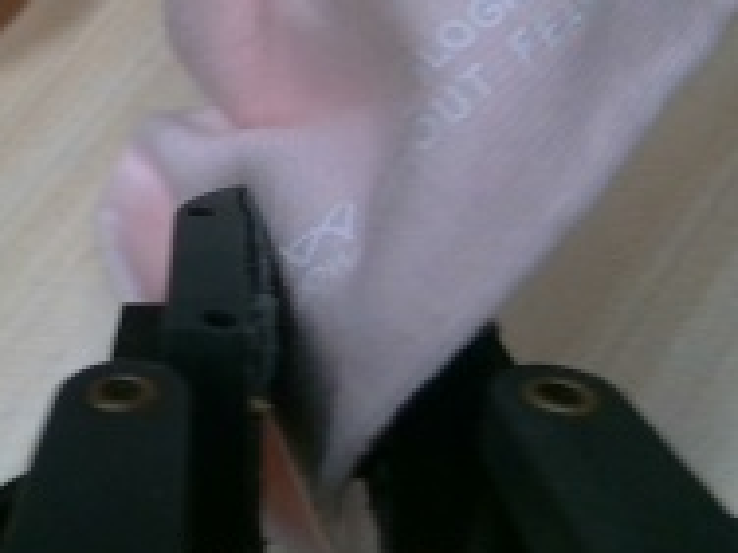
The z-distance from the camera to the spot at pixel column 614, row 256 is 12.5 cm.
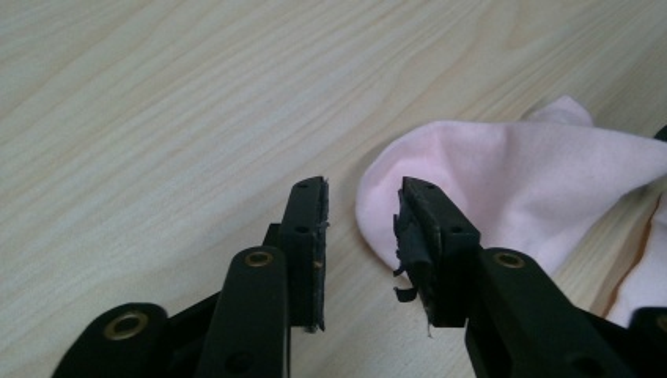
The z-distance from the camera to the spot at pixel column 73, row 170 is 13.7 cm.
